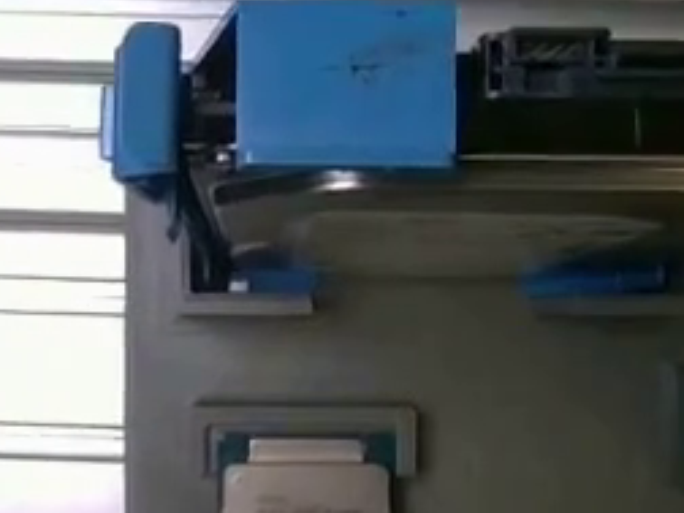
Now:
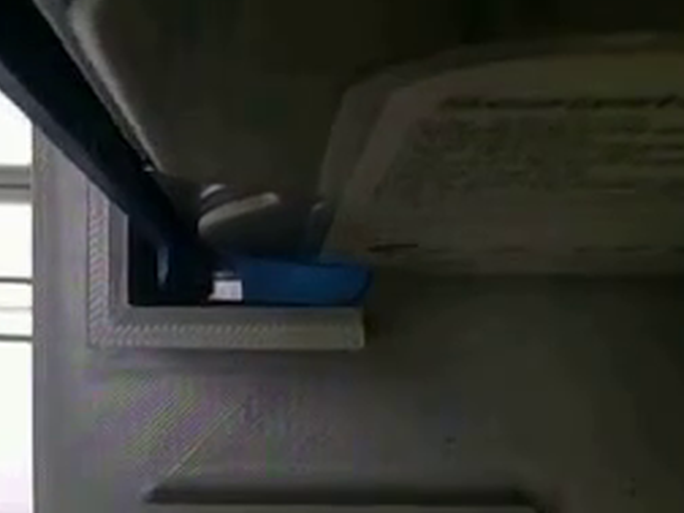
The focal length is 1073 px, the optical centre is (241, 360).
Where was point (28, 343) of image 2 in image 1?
[122, 317]
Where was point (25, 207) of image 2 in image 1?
[121, 237]
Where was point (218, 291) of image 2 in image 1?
[233, 287]
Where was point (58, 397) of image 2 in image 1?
[139, 347]
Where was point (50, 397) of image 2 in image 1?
[134, 348]
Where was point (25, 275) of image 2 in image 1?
[121, 277]
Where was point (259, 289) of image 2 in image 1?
[258, 284]
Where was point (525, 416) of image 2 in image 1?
[411, 356]
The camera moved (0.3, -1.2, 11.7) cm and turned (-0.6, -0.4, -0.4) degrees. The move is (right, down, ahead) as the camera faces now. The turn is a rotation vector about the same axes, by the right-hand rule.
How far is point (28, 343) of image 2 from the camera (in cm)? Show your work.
In image 1: (122, 317)
Lens distortion: small
Without the rotation = (122, 317) rotated by (0.6, 0.4, 0.4) degrees = (130, 305)
Disparity in x = 130 - 28 = 102 px
Pixels from centre = 130 - 241 = -111 px
Depth = (focal length * move right - pixels from centre * move ahead) / disparity = (1073 * 0.3 - (-111) * 11.7) / 102 = (321.9 - (-1298.7)) / 102 = 1620.6 / 102 = 15.9 cm
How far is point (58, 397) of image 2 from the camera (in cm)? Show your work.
In image 1: (139, 347)
Lens distortion: small
Without the rotation = (139, 347) rotated by (0.6, 0.4, 0.4) degrees = (147, 335)
Disparity in x = 147 - 58 = 89 px
Pixels from centre = 147 - 241 = -94 px
Depth = (focal length * move right - pixels from centre * move ahead) / disparity = (1073 * 0.3 - (-94) * 11.7) / 89 = (321.9 - (-1099.8)) / 89 = 1421.7 / 89 = 16.0 cm
